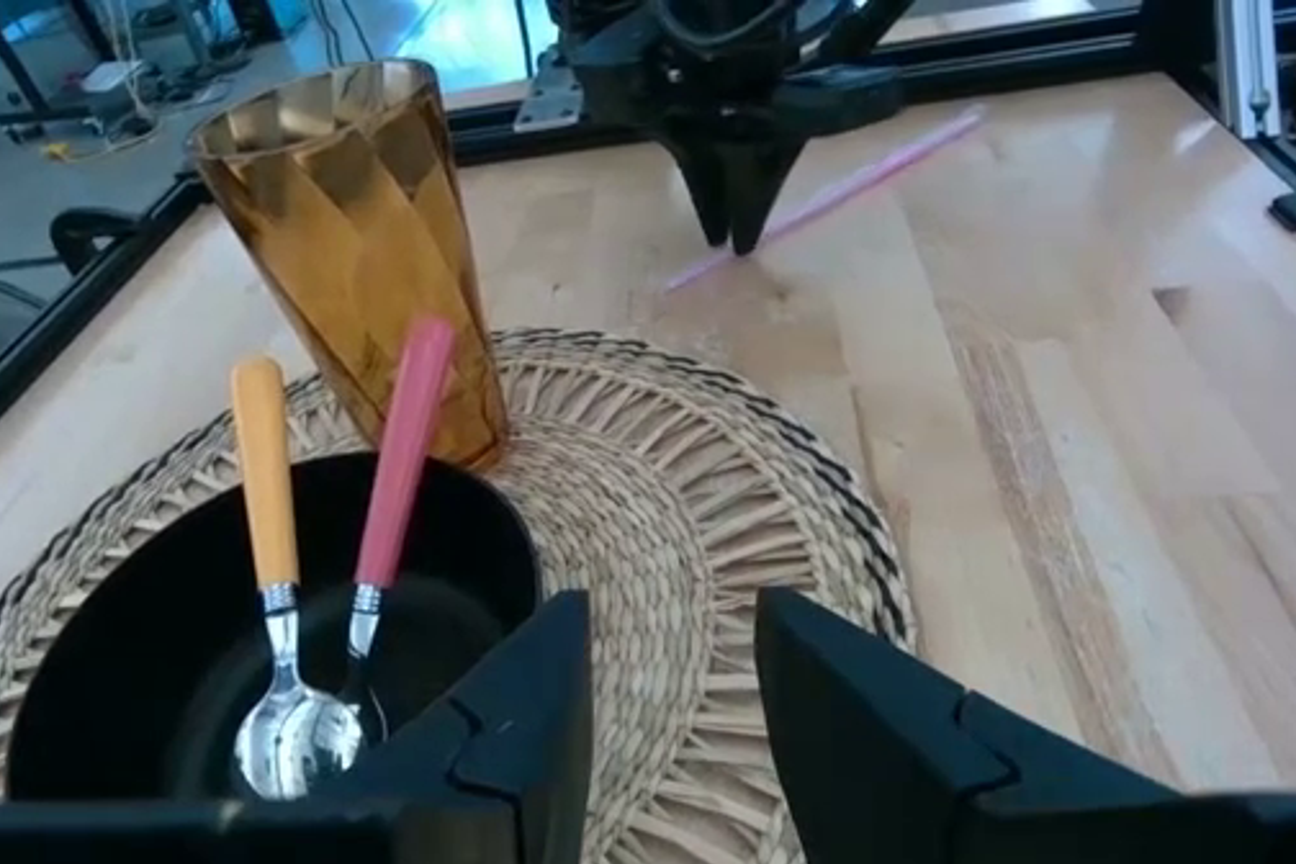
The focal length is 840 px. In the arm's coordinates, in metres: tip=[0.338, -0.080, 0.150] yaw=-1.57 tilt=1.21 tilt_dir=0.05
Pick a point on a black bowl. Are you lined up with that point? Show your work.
Black bowl: pixel (250, 672)
Where the gripper would land if lowered vertically: below the picture
Error right in the picture ≈ -0.156 m
Error up in the picture ≈ 0.111 m
Picture right, in the arm's axes = (cos(yaw), sin(yaw)) = (cos(-1.57), sin(-1.57)) = (0.001, -1.000)
Picture up, in the arm's axes = (-sin(yaw), cos(yaw)) = (1.000, 0.001)
Move = error right * picture right + error up * picture up = -0.156 * (0.001, -1.000) + 0.111 * (1.000, 0.001) = (0.111, 0.156) m
New position = tip + move = (0.338, -0.080) + (0.111, 0.156) = (0.449, 0.076) m
Length of the move = sqrt(0.111^2 + 0.156^2) = 0.191 m
Lined up (within 0.02 m)? 0.191 >= 0.02, so no
